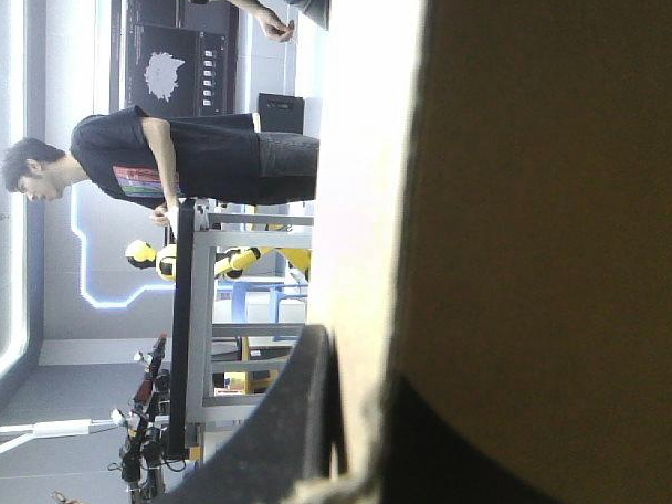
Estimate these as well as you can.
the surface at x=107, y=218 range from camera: 4.97 m
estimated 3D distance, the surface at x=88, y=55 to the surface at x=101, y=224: 1.49 m
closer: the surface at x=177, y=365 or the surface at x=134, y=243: The surface at x=177, y=365
